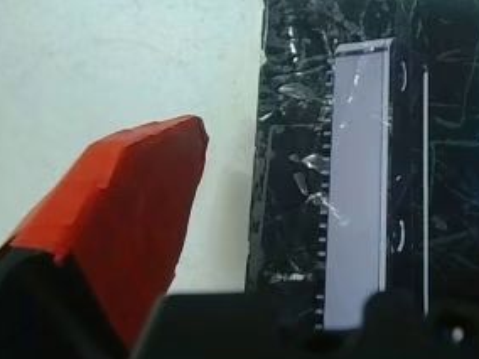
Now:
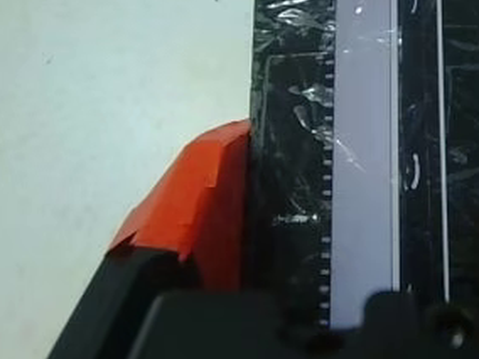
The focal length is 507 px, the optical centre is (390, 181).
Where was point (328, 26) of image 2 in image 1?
moved
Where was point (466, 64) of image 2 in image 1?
moved
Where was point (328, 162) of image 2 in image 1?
moved
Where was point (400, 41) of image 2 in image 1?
moved
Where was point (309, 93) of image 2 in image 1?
moved
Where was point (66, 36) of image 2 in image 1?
out of view
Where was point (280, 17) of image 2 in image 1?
moved
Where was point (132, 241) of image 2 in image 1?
on the gripper
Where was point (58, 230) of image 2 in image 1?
out of view
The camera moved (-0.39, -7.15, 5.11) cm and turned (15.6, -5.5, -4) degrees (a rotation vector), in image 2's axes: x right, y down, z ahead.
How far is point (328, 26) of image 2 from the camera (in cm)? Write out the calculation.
Match in image 1: it moved, so can't triangulate
Depth ≈ 11.6 cm
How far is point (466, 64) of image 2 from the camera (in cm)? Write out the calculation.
Match in image 1: it moved, so can't triangulate
Depth ≈ 11.2 cm
